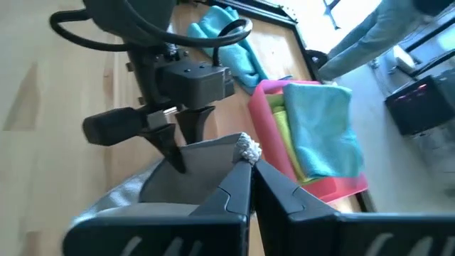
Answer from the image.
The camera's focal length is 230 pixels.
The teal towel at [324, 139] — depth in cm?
45.4
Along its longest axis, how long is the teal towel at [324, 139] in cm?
18.8
